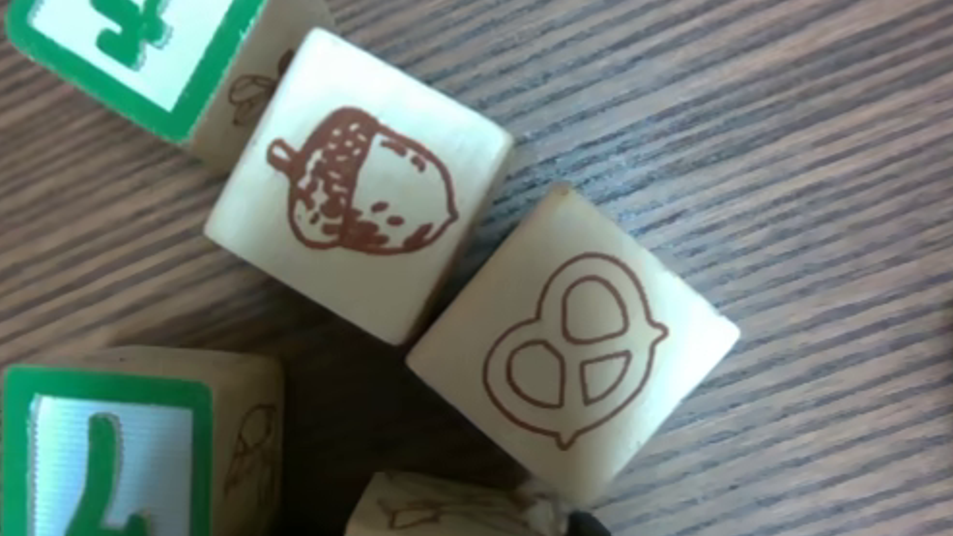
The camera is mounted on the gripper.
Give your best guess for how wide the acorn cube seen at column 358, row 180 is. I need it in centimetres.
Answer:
Probably around 2.9 cm.
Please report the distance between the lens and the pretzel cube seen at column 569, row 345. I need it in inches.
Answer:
About 3.0 in from the camera.
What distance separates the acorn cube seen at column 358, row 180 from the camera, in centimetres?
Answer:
It's 7.8 cm away.
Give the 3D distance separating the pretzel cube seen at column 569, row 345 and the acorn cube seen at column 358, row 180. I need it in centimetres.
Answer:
Roughly 3.3 cm in a straight line.
